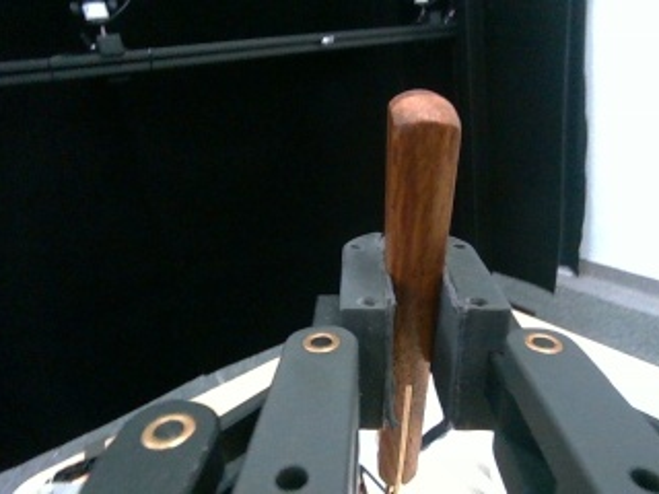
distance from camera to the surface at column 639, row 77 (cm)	149.2
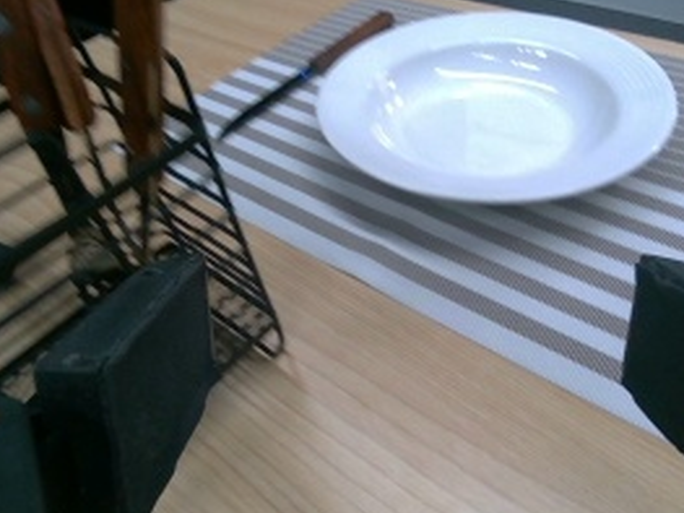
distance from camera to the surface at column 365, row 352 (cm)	26.1
